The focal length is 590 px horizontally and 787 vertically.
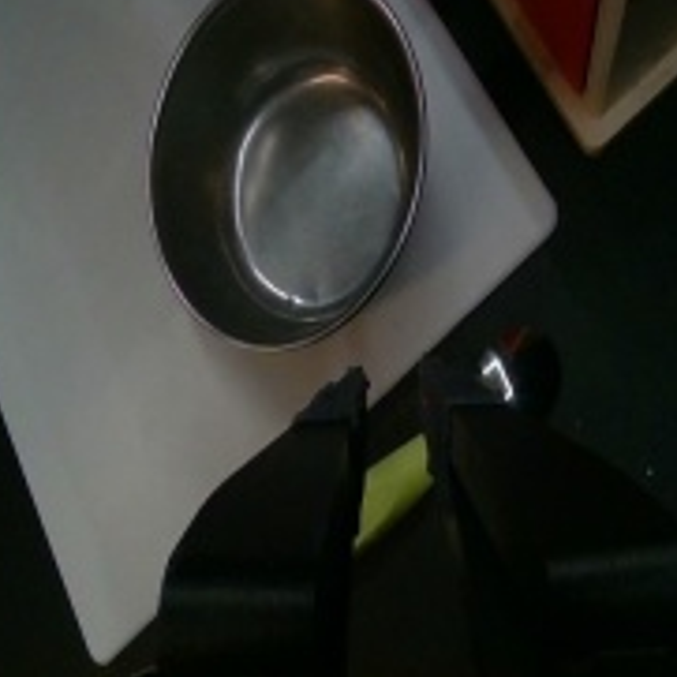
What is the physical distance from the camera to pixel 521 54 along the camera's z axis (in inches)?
9.46

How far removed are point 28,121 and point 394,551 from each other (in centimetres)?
25.7

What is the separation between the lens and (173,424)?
27.4cm

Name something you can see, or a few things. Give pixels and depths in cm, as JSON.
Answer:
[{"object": "tiny dark cup", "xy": [506, 379], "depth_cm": 21.5}]

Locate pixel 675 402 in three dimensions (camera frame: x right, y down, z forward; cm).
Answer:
(12.4, 1.8, 21.0)

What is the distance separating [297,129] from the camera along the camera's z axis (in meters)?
0.259

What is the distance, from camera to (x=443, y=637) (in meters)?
0.228

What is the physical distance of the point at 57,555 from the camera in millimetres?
287

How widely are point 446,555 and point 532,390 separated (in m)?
0.059

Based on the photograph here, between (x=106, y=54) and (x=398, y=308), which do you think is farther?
(x=106, y=54)

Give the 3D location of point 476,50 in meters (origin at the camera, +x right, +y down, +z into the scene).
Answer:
(0.059, -0.093, 0.246)

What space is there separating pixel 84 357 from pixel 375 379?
14.8 centimetres

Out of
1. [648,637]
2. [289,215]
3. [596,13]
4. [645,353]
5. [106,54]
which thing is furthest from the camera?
[106,54]

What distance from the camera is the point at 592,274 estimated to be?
22.4cm

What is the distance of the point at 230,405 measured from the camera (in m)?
0.266

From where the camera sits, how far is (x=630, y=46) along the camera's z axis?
18.7 cm

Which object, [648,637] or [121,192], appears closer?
[648,637]

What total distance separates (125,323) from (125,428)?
0.038 m
